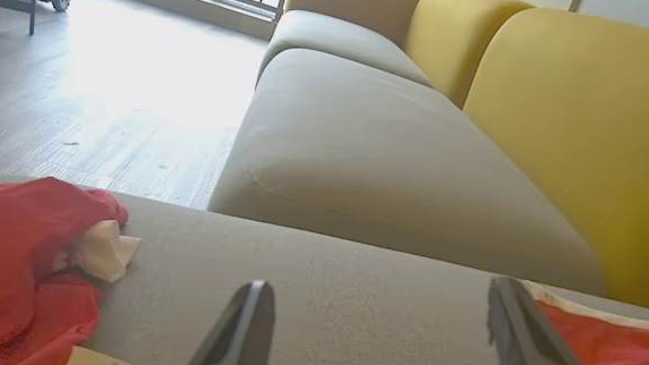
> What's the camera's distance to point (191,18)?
3883 mm
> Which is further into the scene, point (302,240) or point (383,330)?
Point (302,240)
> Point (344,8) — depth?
2976 mm
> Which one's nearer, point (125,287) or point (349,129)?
Point (125,287)
